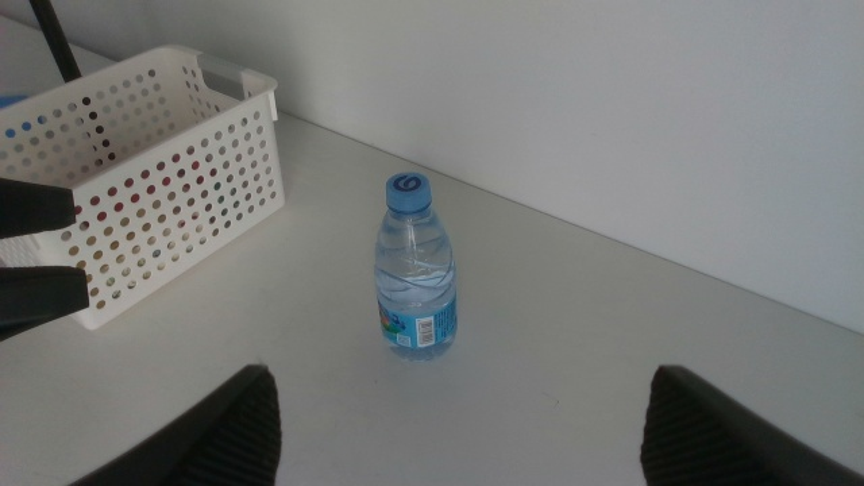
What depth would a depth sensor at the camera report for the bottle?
0.443 meters.

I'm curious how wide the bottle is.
0.059 meters.

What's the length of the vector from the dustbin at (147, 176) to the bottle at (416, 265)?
0.253 meters.

